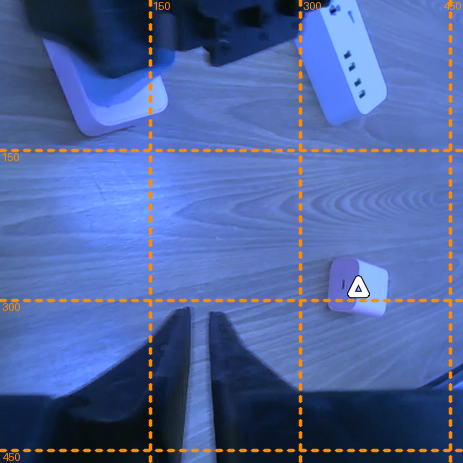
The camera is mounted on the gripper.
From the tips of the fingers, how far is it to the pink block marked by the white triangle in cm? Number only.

20.9

